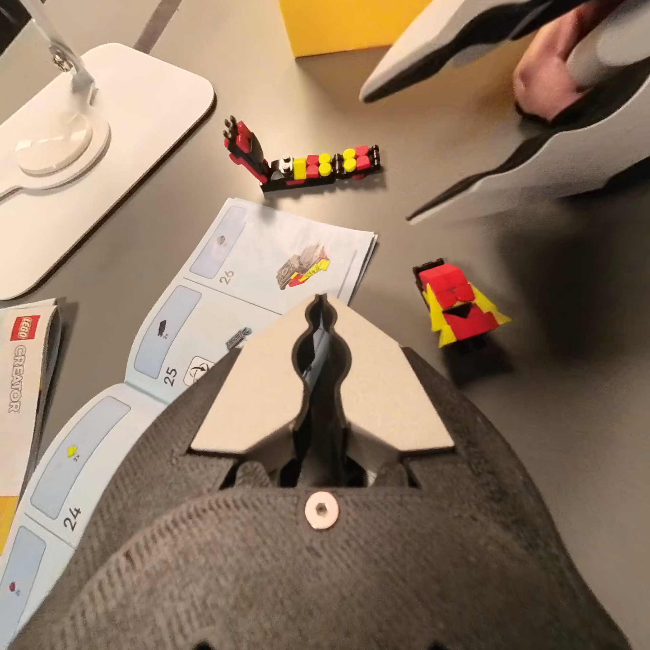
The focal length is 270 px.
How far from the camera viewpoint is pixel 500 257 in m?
0.151

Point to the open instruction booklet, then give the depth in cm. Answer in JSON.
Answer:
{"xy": [246, 281], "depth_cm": 16.6}

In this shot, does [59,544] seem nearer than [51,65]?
Yes

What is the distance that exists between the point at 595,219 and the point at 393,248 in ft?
0.360

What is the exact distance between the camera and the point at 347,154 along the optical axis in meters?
0.172

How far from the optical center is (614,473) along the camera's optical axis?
0.116 m

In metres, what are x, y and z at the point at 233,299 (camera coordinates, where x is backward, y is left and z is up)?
(-0.162, 0.054, 0.015)

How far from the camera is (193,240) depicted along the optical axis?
18.1 centimetres

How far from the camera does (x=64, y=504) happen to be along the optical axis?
124 millimetres

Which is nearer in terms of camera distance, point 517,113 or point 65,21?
point 517,113

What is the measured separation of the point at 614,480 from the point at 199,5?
470mm

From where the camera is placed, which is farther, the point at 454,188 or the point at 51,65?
the point at 51,65

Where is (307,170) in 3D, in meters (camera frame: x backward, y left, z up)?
(-0.174, 0.011, 0.099)

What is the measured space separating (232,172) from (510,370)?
8.40 inches

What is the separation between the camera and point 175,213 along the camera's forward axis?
19.0 cm

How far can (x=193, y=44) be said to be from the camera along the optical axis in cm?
24.6

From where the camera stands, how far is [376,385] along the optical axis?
81mm

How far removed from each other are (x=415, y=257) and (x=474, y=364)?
0.217ft
